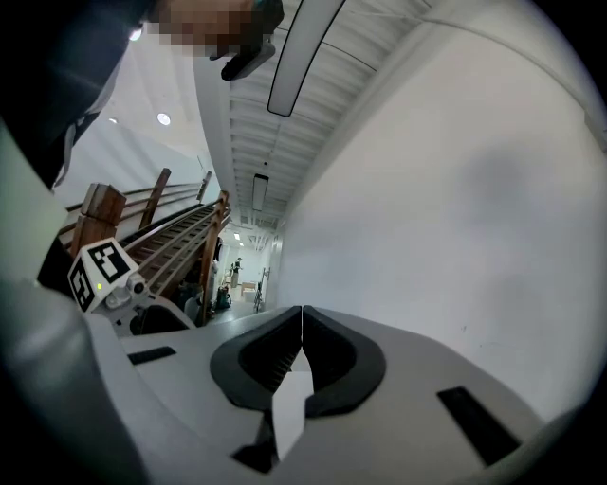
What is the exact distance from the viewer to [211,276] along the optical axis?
2475 millimetres

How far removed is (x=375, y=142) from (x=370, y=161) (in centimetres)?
11.3

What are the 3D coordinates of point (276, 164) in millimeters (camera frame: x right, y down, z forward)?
(-404, -1061, 1841)

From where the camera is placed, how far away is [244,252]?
386.2 centimetres

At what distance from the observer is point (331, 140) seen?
1236 mm

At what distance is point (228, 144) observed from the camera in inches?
54.67

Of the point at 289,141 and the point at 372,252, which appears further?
the point at 289,141

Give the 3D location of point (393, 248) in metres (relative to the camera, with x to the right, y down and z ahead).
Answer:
(0.334, 0.031, 0.498)

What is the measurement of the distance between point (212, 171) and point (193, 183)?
95.0 cm

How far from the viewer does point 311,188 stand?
1.564 meters

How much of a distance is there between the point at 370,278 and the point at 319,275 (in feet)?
1.678

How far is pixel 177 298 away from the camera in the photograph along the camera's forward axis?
128.6 centimetres

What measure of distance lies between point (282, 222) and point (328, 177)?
76.93 inches

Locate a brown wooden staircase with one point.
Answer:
[171,237]

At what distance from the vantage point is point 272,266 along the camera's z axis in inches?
116.22

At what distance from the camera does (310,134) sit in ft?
4.360

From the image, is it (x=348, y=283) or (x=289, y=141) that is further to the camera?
(x=289, y=141)

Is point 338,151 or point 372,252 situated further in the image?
point 338,151
